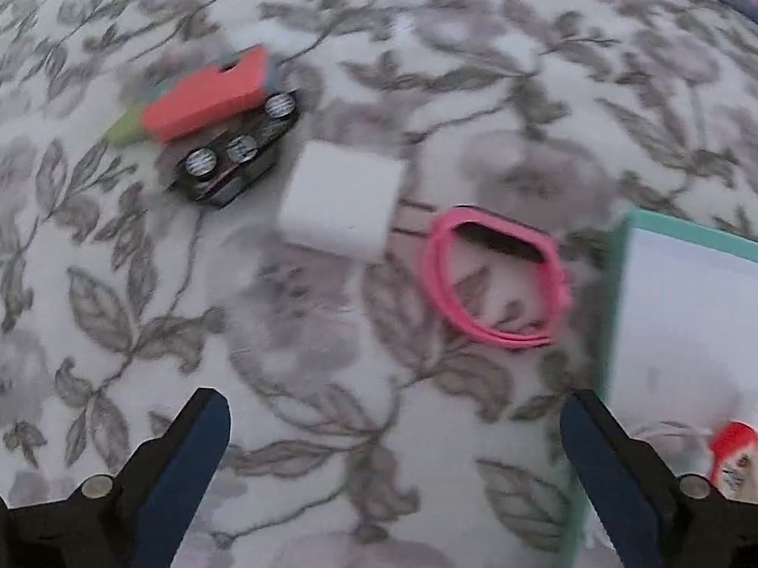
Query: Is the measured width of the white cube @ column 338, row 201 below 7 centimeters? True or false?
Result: true
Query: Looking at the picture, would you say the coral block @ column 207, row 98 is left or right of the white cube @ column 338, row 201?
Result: left
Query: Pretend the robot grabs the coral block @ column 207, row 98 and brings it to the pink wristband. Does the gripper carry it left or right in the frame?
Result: right
